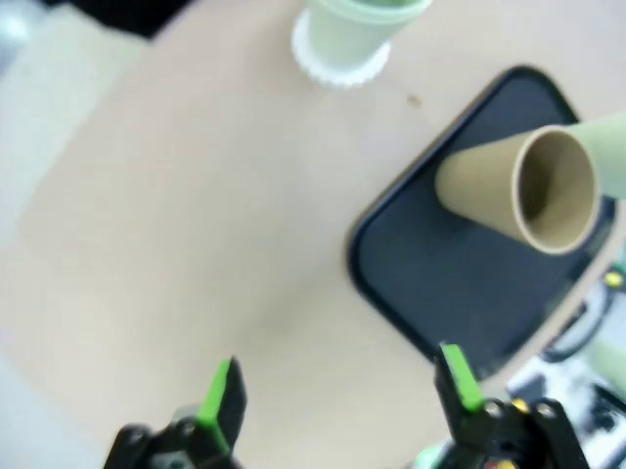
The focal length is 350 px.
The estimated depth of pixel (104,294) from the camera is 353 mm.
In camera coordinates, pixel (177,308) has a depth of 360 mm.
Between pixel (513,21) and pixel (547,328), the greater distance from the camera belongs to pixel (547,328).
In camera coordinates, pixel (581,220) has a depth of 212 mm.
